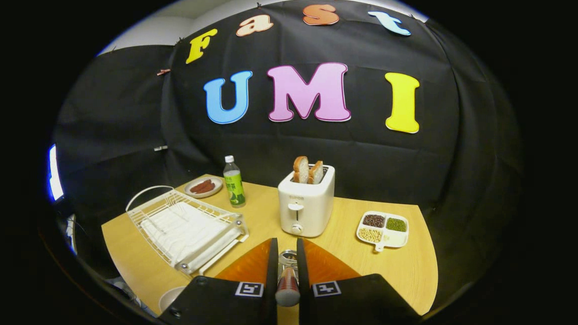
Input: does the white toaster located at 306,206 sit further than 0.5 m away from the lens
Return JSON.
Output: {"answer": false}
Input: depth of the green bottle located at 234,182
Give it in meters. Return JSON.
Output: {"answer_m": 0.525}
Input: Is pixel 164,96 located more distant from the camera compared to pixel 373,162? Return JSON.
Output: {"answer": true}
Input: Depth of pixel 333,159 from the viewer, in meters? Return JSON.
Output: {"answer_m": 0.669}
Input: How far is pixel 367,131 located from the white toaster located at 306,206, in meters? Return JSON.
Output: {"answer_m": 0.442}
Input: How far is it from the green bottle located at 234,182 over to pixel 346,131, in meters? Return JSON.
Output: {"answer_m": 0.474}
